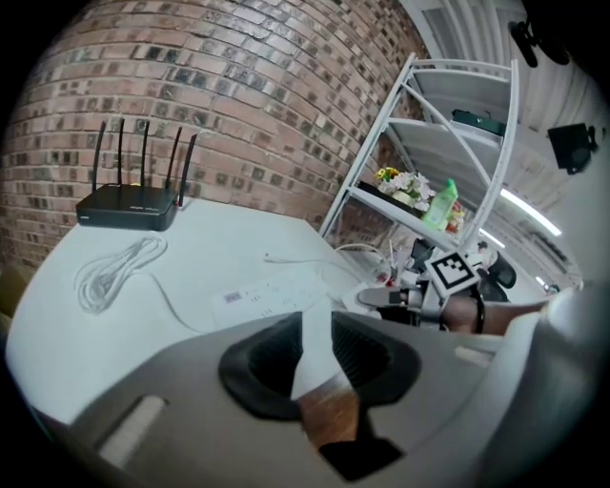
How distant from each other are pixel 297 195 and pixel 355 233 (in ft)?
1.96

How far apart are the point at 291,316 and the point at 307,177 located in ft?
2.04

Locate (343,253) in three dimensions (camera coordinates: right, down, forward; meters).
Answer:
(0.239, 0.076, 0.992)

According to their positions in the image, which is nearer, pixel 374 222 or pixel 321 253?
pixel 321 253

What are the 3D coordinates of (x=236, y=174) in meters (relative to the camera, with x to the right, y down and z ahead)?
(-0.267, -0.248, 0.464)

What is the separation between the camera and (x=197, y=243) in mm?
268

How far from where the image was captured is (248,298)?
200 mm

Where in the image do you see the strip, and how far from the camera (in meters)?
(272, 291), 0.236 meters

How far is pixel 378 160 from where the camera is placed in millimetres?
753

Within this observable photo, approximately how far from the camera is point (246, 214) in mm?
497

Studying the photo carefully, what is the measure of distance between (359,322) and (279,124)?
0.61 m

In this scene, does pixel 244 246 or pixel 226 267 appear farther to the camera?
pixel 244 246

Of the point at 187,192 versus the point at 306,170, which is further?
the point at 306,170

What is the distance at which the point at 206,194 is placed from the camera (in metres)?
0.44

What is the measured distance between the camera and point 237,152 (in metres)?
0.42

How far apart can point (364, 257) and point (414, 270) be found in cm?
38.9

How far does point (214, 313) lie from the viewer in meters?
0.16

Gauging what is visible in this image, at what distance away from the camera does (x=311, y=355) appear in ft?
0.57
